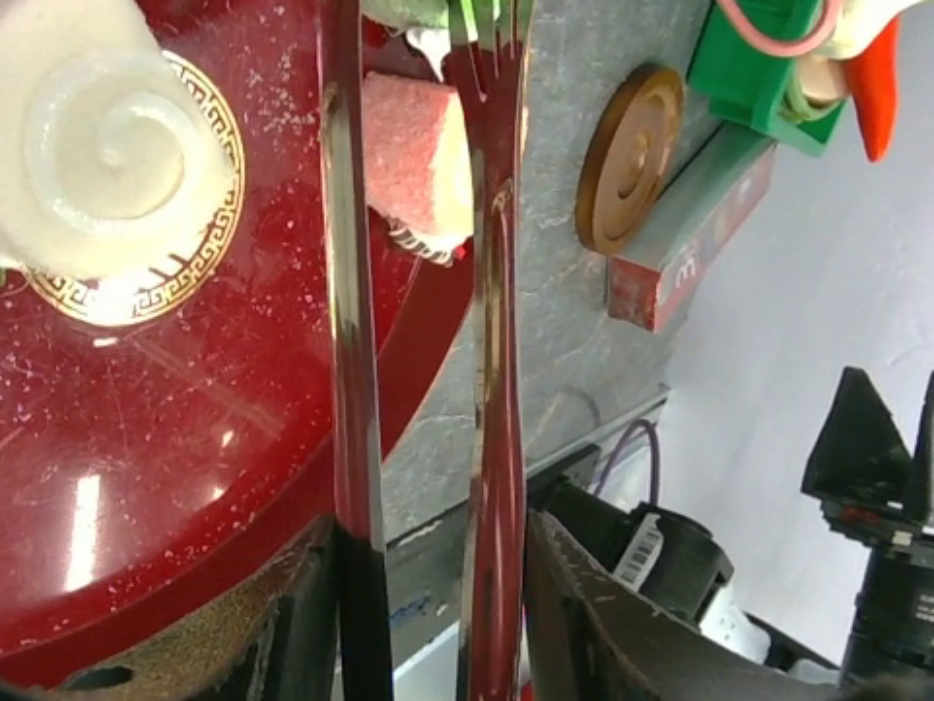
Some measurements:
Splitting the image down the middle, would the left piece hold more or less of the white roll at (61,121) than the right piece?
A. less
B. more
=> B.
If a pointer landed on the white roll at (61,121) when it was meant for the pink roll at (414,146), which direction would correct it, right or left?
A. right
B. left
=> A.
